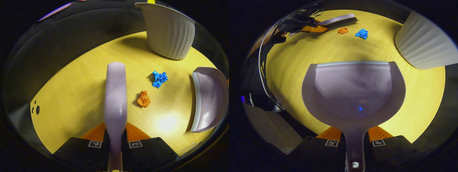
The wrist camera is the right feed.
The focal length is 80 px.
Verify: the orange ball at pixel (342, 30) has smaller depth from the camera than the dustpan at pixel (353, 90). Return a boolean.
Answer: false
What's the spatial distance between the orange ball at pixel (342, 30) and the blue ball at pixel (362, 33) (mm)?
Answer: 82 millimetres
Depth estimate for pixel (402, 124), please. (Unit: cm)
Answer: 17.5 centimetres
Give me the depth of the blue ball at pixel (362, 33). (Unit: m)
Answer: 0.201 metres
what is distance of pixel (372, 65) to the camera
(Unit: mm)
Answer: 163 millimetres
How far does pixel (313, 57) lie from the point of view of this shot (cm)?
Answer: 24.0 centimetres
